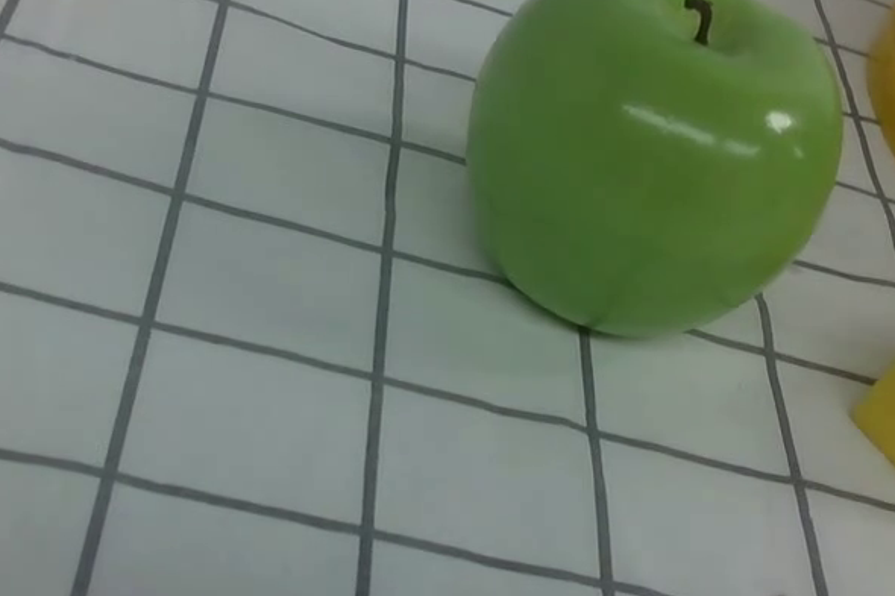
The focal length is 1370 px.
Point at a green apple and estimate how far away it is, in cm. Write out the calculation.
Pixel: (654, 112)
Edges: (486, 55), (803, 245)
Apparent span = sqrt((803 - 486)**2 + (245 - 55)**2) = 370 px
Actual span ~ 7.6 cm
Distance = focal length * actual span / apparent span = 1370 * 7.6 / 370 = 28.1 cm
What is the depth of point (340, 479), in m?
0.257
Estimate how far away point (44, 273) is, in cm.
27.0
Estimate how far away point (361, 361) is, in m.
0.280
